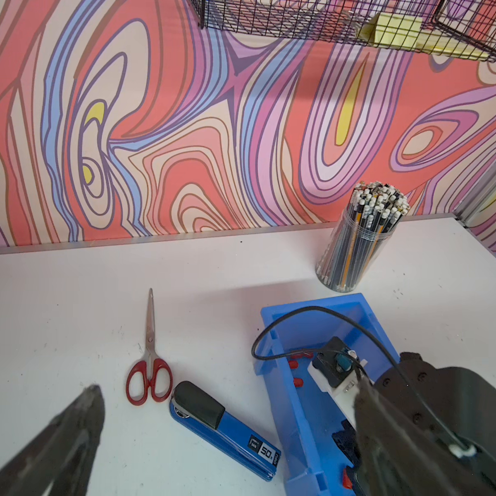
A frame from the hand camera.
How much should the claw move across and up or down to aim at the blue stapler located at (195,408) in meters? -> Left 0.036 metres and down 0.223 metres.
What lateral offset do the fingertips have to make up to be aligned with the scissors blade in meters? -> Left 0.128 metres.
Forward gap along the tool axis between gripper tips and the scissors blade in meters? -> About 0.319 metres.
